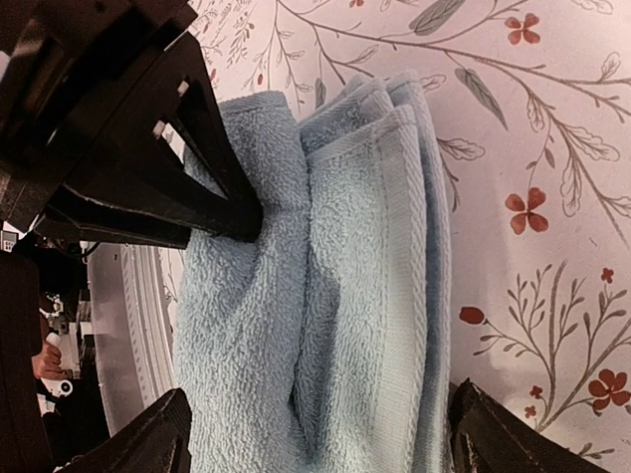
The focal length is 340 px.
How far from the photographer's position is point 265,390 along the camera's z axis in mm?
107

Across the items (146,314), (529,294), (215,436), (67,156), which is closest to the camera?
(67,156)

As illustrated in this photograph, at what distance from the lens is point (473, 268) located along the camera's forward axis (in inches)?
3.84

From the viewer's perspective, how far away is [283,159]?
0.13 m

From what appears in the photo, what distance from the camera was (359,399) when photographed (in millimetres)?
107

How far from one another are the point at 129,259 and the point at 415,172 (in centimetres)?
37.3

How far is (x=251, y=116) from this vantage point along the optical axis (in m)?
0.13

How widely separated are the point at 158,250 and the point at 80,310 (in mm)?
631

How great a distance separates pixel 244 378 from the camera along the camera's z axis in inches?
4.20

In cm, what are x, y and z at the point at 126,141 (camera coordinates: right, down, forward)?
(-4.4, -2.2, 6.9)

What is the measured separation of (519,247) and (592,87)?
5.5 cm

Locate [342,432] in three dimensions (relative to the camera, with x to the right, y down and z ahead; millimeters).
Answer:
(10, 70, 108)

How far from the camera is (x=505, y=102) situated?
0.09 m

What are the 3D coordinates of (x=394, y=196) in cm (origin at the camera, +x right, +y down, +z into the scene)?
(2.6, -1.3, 10.8)

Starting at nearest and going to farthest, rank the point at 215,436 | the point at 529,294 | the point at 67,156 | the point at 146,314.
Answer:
the point at 67,156 → the point at 529,294 → the point at 215,436 → the point at 146,314

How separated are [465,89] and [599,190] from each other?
5.6 centimetres

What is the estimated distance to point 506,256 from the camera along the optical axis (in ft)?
0.29

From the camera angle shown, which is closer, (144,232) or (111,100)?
(111,100)

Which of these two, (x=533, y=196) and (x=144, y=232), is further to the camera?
(x=144, y=232)

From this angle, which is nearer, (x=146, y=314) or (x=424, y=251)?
(x=424, y=251)

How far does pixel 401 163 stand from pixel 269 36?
0.480ft

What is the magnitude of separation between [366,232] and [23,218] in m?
0.12

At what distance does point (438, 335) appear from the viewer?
9.8 cm
